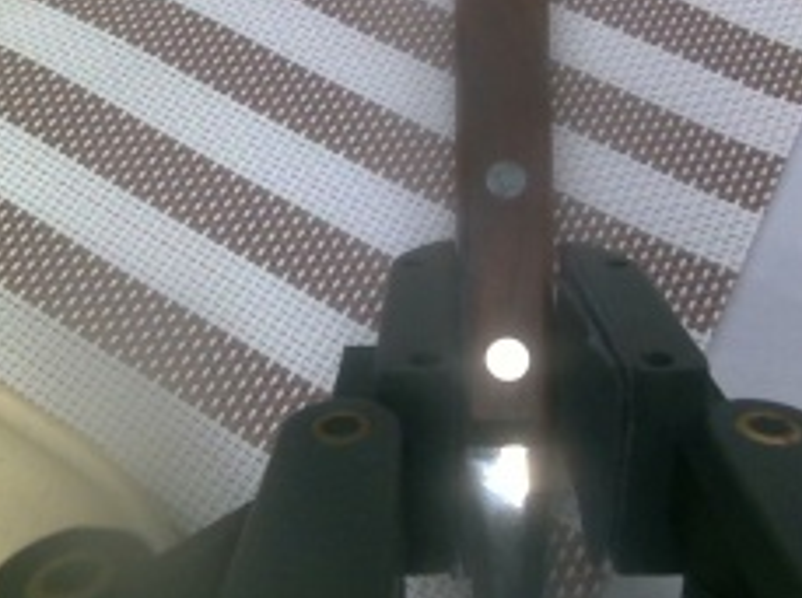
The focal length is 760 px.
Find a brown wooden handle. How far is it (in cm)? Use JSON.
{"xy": [506, 236], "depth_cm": 9.0}
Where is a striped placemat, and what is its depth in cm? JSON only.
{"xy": [78, 57], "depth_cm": 13.1}
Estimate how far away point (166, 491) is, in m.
0.105
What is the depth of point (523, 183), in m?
0.092
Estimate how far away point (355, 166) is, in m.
0.123
